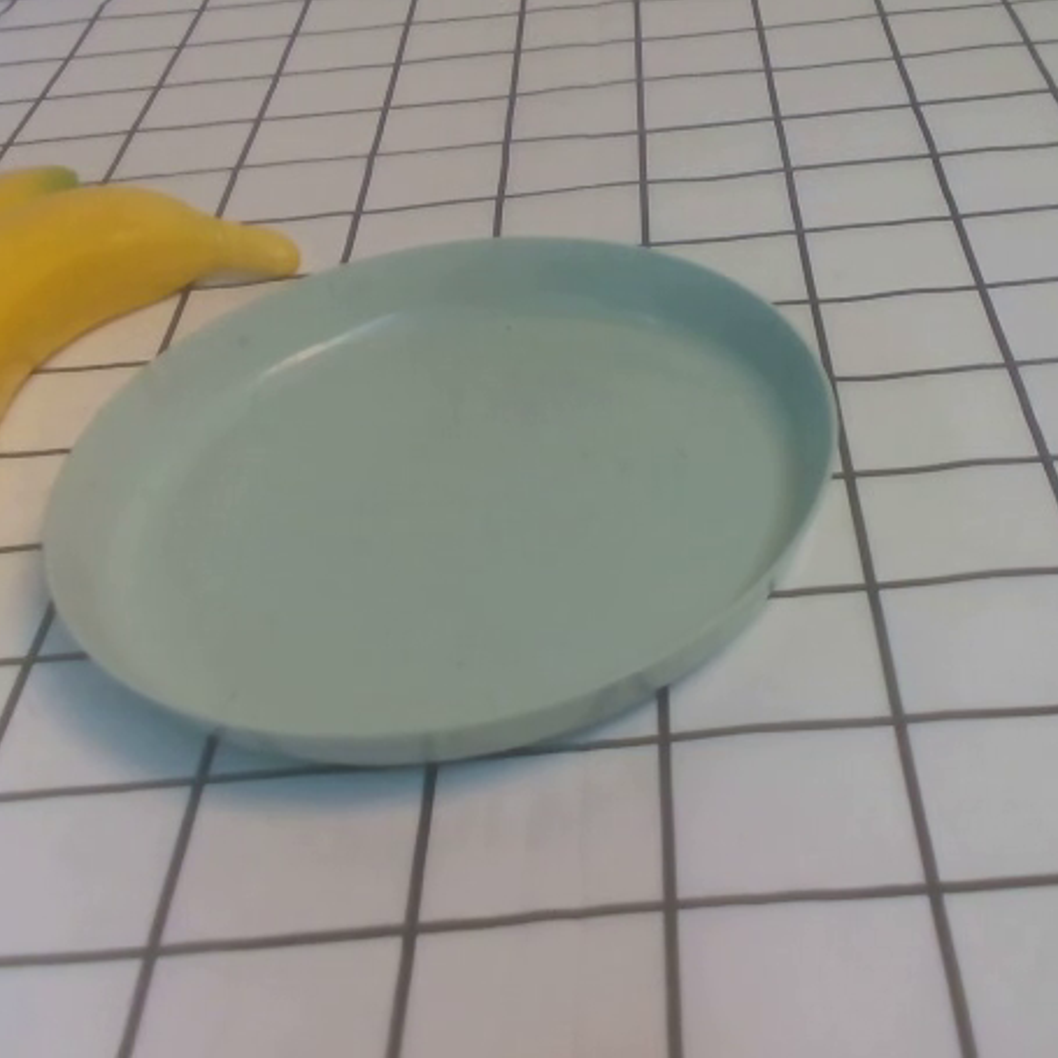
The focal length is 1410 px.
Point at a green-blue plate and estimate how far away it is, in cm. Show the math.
Pixel: (445, 489)
Endpoints: (44, 559), (833, 446)
Size in the image = √((833 - 44)² + (559 - 446)²) = 797 px
Real size ≈ 18.6 cm
Distance from the camera = focal length × real size / size in the image = 1410 × 18.6 / 797 = 32.9 cm
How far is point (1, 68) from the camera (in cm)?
59.4
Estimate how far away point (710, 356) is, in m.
0.389
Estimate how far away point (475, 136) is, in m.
0.508
